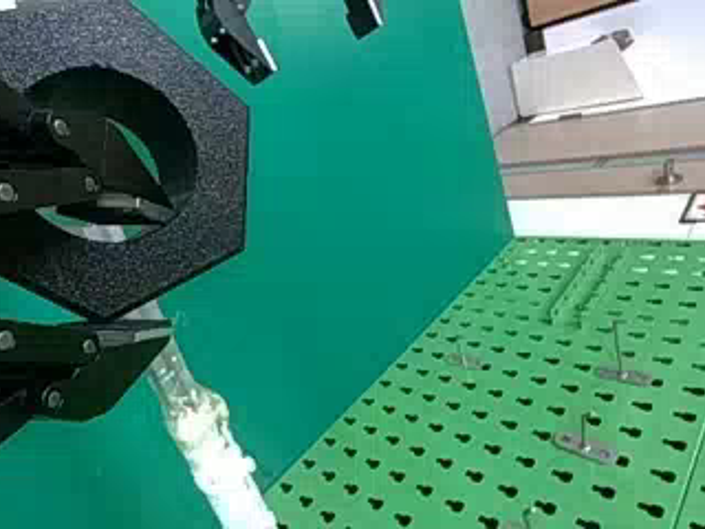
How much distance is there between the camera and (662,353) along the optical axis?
70.3 centimetres

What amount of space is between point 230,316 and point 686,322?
71.3 centimetres

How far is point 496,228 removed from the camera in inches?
45.03

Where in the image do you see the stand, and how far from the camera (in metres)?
(225, 472), 0.346 metres

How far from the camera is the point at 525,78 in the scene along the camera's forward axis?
252.4cm

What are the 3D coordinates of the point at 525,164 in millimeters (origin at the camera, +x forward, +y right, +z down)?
(1907, 700, -406)

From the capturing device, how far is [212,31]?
293mm

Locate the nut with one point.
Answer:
(208, 166)

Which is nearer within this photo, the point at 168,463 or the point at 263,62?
the point at 263,62

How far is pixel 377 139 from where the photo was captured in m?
0.86

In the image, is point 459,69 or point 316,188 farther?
point 459,69

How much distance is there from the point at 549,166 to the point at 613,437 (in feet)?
4.58

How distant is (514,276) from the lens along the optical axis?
1.04 metres

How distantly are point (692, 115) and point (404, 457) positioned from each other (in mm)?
1825

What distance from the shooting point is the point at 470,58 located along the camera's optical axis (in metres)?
1.04

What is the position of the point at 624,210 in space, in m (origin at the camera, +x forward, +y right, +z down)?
(1.372, 0.800, -0.159)

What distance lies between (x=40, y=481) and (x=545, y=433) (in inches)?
25.12

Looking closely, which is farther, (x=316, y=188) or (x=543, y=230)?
(x=543, y=230)

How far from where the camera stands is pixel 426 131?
954mm
